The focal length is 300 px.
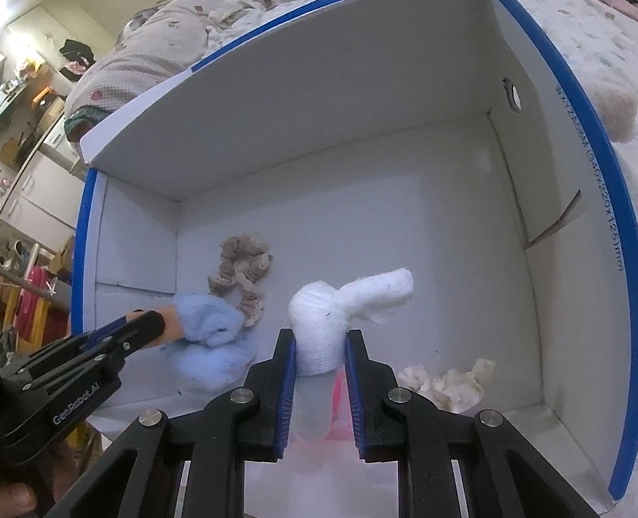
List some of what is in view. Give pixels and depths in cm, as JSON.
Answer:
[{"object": "white rolled cloth", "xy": [338, 311], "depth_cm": 12.1}, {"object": "blue plush", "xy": [213, 341], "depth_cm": 20.5}]

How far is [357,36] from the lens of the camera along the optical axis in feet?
0.420

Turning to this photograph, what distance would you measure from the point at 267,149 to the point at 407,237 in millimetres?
133

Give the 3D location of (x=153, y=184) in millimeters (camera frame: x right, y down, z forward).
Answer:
(-167, -76, 263)

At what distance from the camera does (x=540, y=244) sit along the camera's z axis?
138mm

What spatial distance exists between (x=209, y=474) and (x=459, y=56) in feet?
0.711

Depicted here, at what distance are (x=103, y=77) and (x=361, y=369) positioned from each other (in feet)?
2.153

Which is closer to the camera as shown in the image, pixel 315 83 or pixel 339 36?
pixel 339 36

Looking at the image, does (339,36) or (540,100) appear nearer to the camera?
(540,100)

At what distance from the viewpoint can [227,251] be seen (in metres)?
0.241

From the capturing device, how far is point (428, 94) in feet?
0.561

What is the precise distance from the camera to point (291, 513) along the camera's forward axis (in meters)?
0.086

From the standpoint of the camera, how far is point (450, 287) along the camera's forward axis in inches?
7.03

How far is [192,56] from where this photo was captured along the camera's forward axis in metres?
0.609

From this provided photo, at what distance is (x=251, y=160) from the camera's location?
0.248m

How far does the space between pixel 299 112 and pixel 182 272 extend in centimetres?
19.9

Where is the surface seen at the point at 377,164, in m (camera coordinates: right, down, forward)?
(0.044, -0.072, 0.215)

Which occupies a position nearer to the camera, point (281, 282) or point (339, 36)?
point (339, 36)
